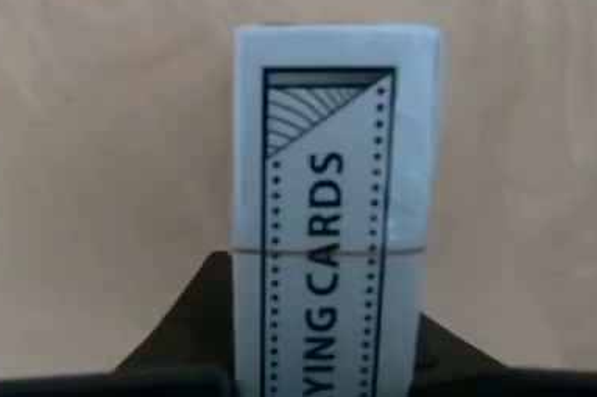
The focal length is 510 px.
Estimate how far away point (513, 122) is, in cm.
12.4
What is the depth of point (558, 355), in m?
0.137
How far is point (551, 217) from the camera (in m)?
0.129
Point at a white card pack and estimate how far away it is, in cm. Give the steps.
Pixel: (337, 83)
Opposite edges: (234, 245), (424, 246)
Apparent span = √((424 - 234)² + (246 - 245)²) = 190 px
Actual span ≈ 2.4 cm
Distance from the camera = focal length × actual span / apparent span = 510 × 2.4 / 190 = 6.4 cm
